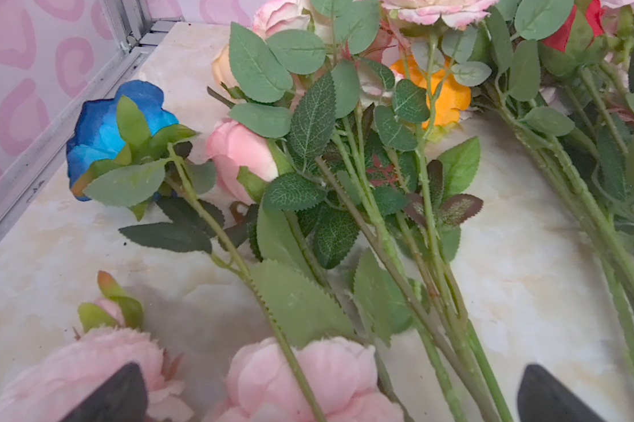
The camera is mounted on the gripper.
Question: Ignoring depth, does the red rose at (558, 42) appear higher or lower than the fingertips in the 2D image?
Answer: higher

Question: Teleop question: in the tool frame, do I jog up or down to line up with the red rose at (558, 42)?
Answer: up

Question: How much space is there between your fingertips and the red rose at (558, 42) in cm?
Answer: 27.2cm

